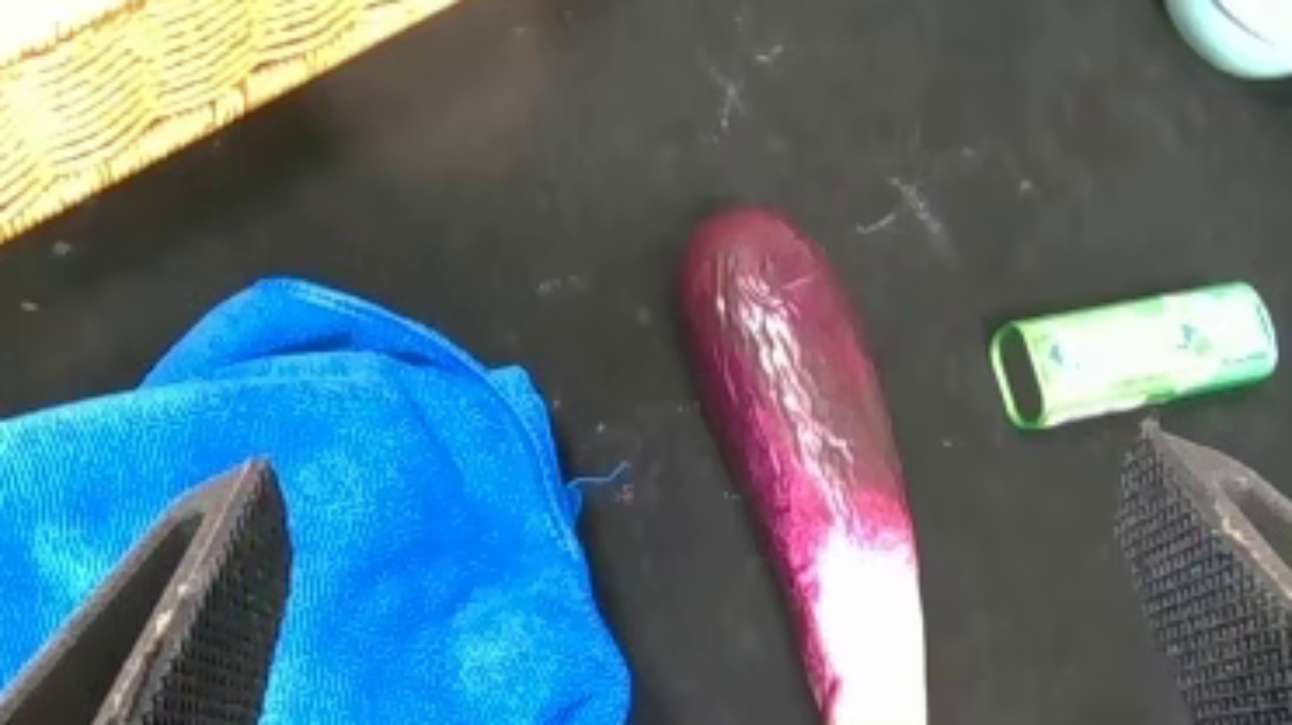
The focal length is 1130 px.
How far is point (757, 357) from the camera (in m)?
0.28
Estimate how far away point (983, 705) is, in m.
0.31
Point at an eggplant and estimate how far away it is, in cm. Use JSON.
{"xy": [778, 350], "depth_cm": 28.2}
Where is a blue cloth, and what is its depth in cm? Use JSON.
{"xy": [444, 705], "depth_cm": 23.4}
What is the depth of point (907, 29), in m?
0.36
